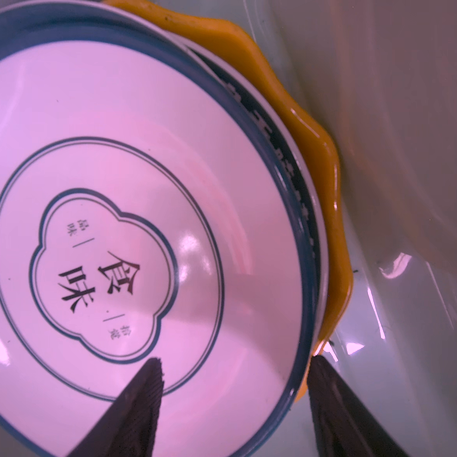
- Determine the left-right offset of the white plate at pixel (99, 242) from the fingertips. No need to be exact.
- Estimate: 6 centimeters left.
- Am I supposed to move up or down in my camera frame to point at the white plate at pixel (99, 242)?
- Up, in the image.
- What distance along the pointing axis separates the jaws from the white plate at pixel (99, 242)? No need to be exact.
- Approximately 4 centimeters.
